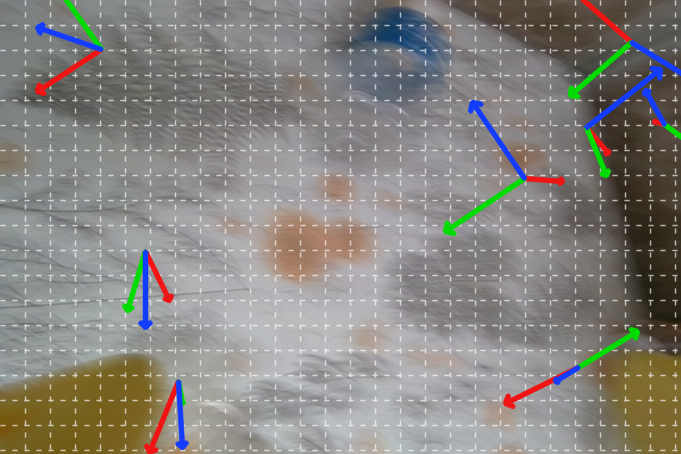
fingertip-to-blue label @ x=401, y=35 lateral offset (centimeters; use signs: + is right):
1.5
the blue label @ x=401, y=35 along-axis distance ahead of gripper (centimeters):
27.4
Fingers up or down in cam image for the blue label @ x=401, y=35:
up
